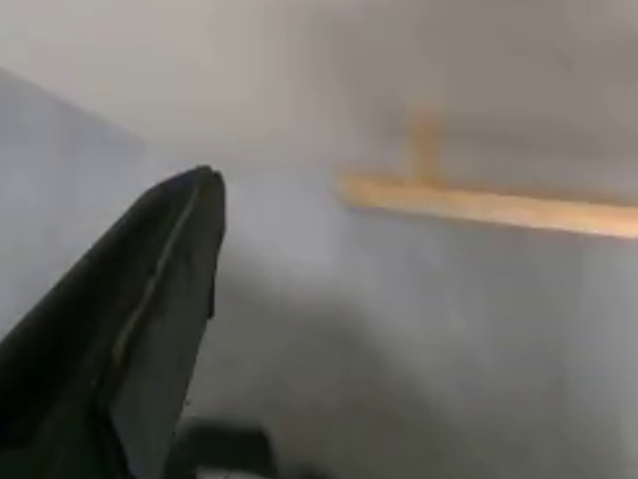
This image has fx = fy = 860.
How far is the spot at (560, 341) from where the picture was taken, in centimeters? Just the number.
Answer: 68.8
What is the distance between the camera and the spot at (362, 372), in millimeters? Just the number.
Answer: 746
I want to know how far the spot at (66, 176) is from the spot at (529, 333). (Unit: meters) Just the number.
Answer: 0.454
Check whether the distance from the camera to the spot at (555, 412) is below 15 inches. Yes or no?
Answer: no
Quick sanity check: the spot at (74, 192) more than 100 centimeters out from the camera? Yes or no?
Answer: no
